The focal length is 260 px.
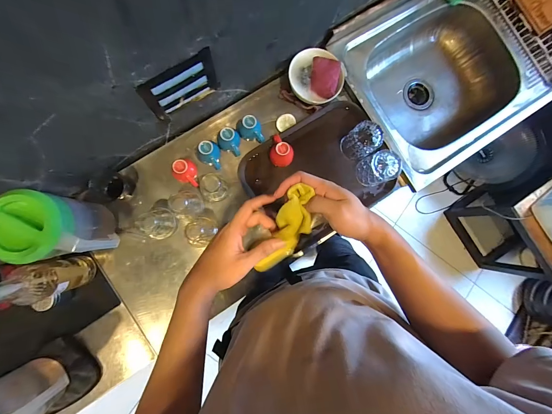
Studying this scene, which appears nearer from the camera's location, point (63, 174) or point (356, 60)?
point (63, 174)

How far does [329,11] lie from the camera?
0.62 meters

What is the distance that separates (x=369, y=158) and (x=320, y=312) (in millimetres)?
488

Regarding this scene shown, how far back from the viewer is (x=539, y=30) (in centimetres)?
77.7

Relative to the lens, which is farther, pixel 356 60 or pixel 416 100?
pixel 416 100

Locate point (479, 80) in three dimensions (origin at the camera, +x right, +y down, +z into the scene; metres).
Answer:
(0.685, -0.428, 0.887)

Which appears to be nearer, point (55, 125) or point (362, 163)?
point (55, 125)

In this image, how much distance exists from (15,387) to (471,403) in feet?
2.71

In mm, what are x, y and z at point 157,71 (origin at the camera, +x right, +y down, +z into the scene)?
(-205, -237, 459)

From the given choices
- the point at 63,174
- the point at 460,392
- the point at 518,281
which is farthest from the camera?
the point at 518,281

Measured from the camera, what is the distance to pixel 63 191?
652 mm

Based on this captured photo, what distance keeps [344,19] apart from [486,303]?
1.68 m

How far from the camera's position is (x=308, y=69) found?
2.303 ft

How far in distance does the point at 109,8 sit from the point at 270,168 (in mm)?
523

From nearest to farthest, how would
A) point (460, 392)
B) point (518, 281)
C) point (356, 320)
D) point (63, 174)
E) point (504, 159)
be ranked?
point (460, 392) → point (356, 320) → point (63, 174) → point (504, 159) → point (518, 281)

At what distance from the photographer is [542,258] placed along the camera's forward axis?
3.787ft

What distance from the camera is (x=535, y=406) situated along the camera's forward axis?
0.20 meters

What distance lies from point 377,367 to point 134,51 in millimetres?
509

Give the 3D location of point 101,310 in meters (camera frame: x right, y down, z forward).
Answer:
(-0.524, 0.310, 0.789)

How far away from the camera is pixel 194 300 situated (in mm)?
356

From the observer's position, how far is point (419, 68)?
90.9 cm

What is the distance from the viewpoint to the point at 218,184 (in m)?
0.64

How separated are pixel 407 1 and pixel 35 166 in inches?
40.13
